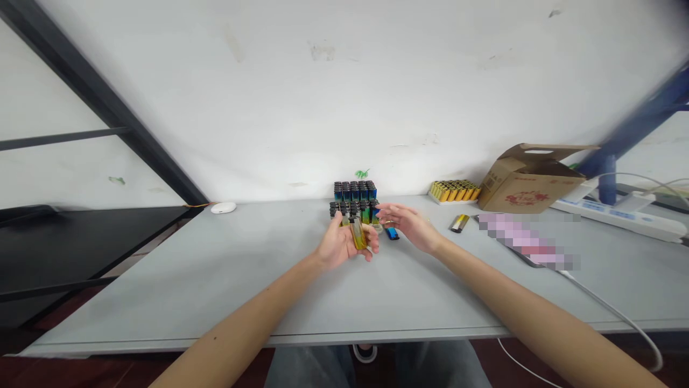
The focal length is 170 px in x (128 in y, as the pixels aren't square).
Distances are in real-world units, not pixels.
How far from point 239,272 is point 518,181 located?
0.62m

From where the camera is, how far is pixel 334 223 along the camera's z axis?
274mm

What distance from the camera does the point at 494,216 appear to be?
52.4 cm

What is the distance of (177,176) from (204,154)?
11.8 centimetres

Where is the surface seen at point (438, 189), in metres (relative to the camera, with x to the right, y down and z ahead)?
(0.261, -0.020, 0.494)

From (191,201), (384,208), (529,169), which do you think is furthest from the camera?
(191,201)

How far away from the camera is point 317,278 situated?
25.5cm

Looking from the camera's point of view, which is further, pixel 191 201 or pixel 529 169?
pixel 191 201

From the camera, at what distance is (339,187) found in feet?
1.55

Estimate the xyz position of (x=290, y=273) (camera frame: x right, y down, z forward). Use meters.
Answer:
(-0.082, 0.148, 0.244)

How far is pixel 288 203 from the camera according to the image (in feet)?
1.79

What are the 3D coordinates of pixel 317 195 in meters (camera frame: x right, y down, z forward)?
(-0.098, 0.006, 0.548)

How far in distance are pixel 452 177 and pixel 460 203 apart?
0.11m

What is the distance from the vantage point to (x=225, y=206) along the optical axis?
1.658 feet

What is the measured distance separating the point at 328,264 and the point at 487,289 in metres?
0.23

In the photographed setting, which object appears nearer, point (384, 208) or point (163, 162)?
point (384, 208)

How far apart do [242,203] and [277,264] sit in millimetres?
341

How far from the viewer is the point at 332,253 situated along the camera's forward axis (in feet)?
0.84

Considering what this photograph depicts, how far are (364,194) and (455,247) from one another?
0.26m

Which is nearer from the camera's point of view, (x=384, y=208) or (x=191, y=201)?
(x=384, y=208)

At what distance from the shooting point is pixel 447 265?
0.27 meters

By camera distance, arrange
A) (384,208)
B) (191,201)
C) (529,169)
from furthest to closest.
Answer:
(191,201) > (529,169) > (384,208)

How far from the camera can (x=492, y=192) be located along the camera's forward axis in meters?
0.44
